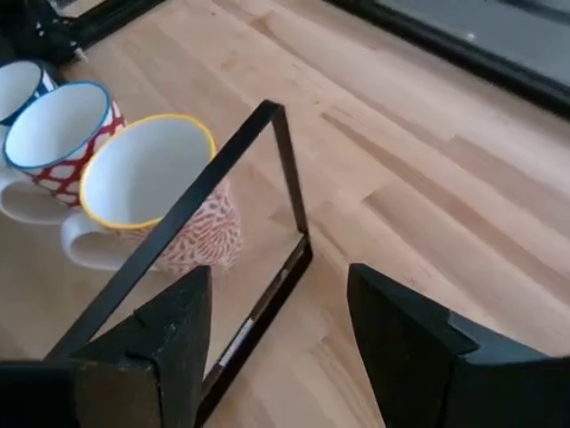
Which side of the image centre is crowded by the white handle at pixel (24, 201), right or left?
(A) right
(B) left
(B) left
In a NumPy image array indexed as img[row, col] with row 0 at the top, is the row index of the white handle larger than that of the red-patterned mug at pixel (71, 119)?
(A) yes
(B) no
(A) yes
